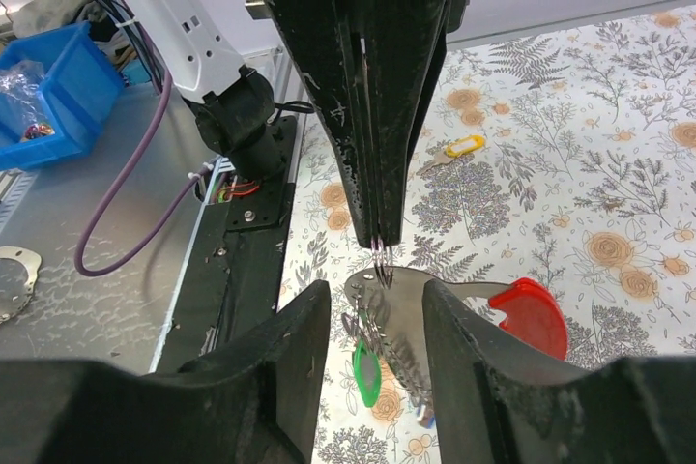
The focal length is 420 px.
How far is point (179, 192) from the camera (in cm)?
56.3
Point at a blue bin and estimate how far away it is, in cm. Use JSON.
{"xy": [82, 84], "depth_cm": 68.2}
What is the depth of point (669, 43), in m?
0.544
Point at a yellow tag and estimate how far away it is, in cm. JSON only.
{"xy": [472, 142], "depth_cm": 51.4}
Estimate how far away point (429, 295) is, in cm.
12.8
